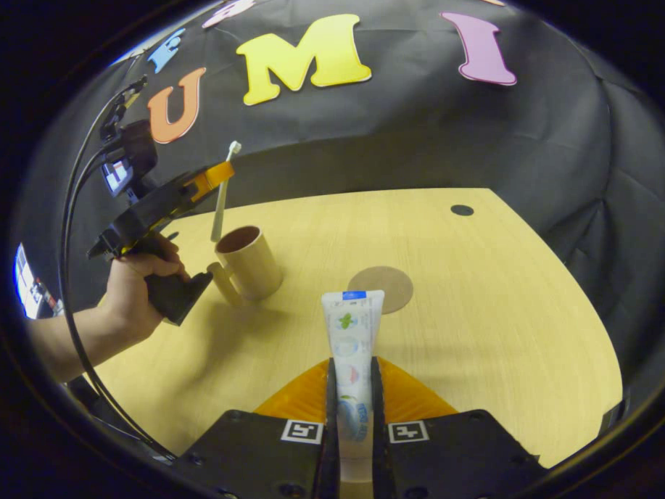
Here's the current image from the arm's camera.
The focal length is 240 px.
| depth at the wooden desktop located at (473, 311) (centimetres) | 24 |
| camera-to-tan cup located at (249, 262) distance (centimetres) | 28 |
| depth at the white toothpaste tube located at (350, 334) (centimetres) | 13 |
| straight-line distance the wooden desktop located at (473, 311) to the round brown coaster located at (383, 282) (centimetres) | 13 |
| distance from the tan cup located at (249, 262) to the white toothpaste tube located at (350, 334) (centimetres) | 19 |
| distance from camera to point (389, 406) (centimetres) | 8 |
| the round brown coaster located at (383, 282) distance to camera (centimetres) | 31 |
